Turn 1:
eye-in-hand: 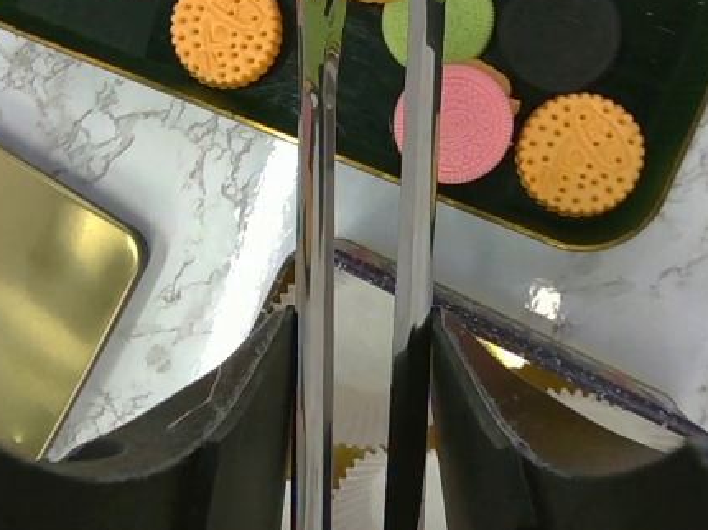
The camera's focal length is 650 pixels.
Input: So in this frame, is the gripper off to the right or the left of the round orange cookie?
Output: right
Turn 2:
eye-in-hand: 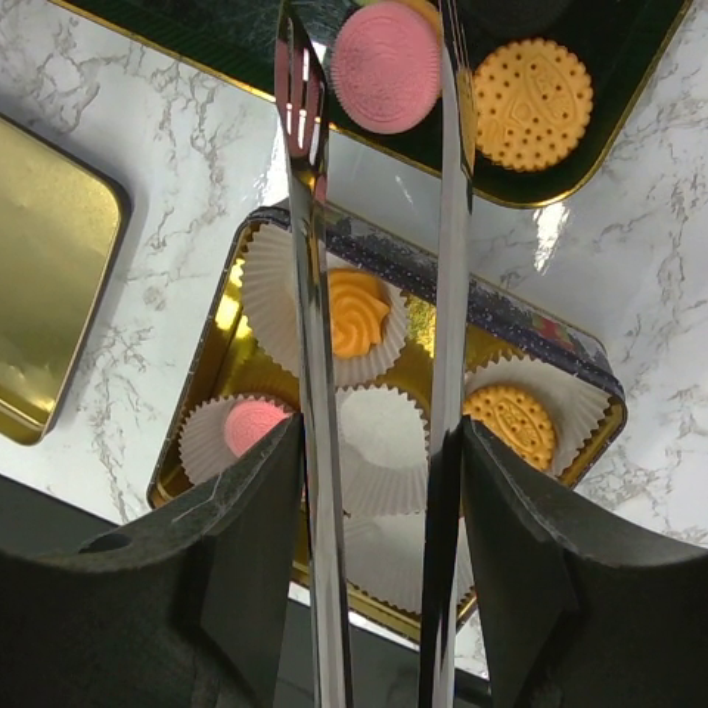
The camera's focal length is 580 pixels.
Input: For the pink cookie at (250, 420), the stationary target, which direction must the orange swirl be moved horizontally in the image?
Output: left
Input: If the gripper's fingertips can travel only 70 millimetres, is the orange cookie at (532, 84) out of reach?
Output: yes
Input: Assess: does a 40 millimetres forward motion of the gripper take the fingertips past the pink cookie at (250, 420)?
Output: no
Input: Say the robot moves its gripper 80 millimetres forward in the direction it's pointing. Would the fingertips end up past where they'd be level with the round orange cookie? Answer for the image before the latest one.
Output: no
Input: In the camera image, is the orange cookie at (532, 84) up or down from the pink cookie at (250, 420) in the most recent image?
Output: up
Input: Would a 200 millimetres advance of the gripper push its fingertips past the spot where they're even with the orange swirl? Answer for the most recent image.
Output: yes
